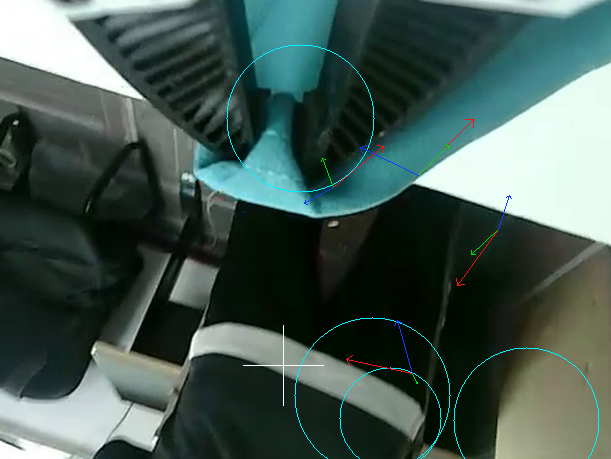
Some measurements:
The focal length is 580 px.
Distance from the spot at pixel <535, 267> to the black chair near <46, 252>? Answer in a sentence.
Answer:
The real-world distance between the black chair near <46, 252> and the spot at pixel <535, 267> is approximately 1.50m.
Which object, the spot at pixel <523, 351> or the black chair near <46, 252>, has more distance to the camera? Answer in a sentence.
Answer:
Of the spot at pixel <523, 351> and the black chair near <46, 252>, the one sitting further away is the black chair near <46, 252>.
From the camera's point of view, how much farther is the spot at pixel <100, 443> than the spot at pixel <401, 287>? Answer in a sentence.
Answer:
How much farther the spot at pixel <100, 443> is than the spot at pixel <401, 287> from the camera: 0.90m.
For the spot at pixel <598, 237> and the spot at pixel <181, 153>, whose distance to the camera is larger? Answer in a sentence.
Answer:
Of the pair the spot at pixel <598, 237> and the spot at pixel <181, 153>, the one farther out is the spot at pixel <181, 153>.
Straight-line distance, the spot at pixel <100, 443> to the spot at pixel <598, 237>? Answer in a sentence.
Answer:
The spot at pixel <100, 443> and the spot at pixel <598, 237> are 1.83m apart.
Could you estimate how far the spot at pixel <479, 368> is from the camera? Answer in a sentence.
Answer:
The camera sees the spot at pixel <479, 368> at a depth of 1.78m.
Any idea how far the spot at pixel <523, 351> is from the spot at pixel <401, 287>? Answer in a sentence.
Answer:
The distance from the spot at pixel <523, 351> to the spot at pixel <401, 287> is 0.65m.
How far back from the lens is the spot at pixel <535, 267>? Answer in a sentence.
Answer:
The spot at pixel <535, 267> has a depth from the camera of 1.61m.
